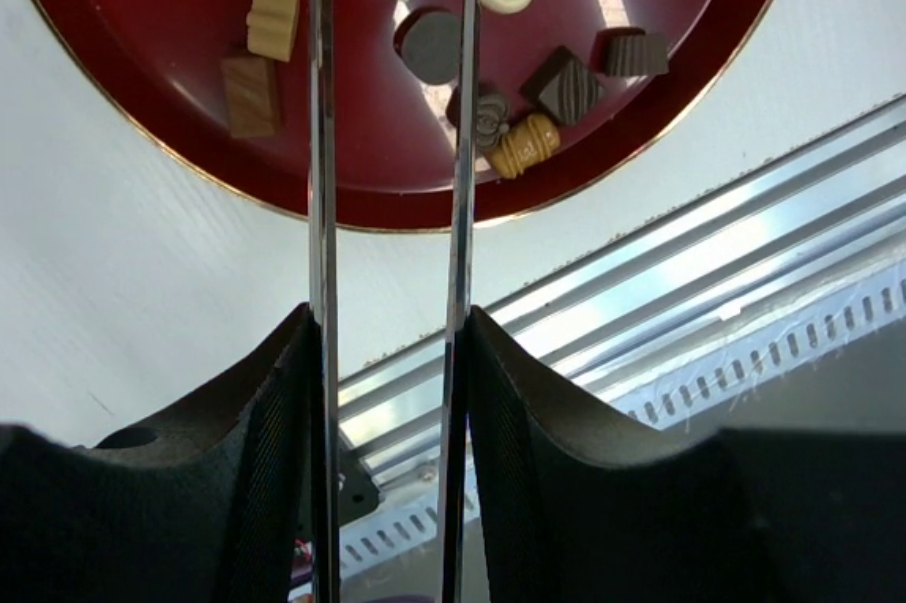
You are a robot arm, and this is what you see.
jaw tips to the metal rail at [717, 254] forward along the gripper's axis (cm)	11.8
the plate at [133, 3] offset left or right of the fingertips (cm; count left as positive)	10.1
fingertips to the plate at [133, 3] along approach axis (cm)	14.7
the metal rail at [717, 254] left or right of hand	right
